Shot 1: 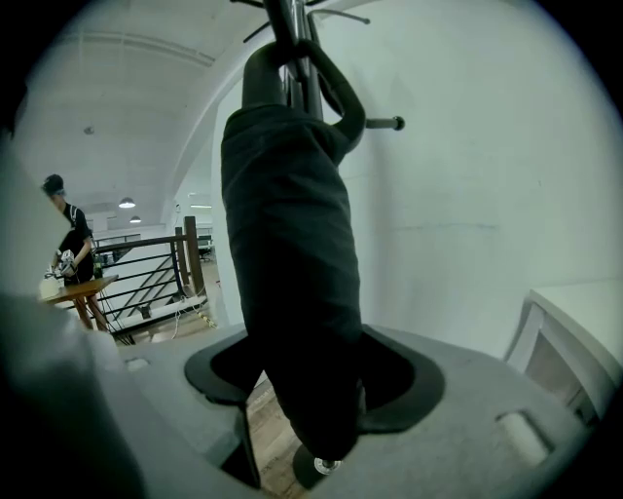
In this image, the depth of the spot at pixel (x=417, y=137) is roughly twenty-eight centimetres.
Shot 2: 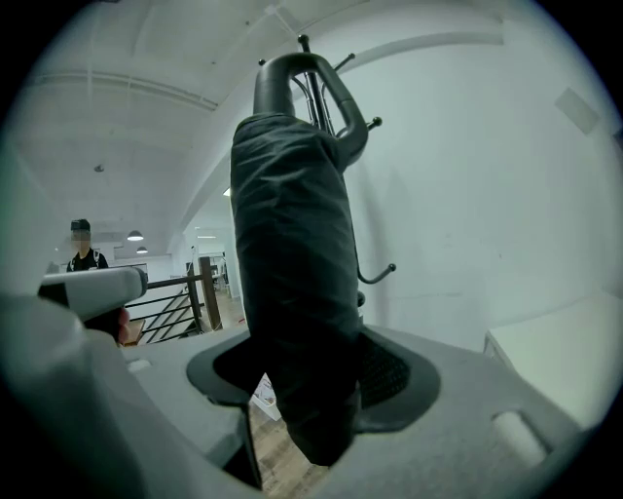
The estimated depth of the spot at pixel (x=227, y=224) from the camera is four hundred sixty-eight centimetres.
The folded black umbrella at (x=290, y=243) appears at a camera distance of seven centimetres.
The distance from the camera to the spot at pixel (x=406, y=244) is fifty centimetres.
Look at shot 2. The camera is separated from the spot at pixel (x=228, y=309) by three hundred fifty-eight centimetres.
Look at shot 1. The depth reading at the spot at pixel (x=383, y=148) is thirty-three centimetres.
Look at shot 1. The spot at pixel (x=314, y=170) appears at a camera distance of eight centimetres.
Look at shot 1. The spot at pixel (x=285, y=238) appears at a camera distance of seven centimetres.
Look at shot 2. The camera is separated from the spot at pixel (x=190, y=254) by three hundred seventy-two centimetres.
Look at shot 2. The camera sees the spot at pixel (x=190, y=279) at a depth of one hundred eighty-two centimetres.
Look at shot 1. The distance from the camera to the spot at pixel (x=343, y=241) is eight centimetres.
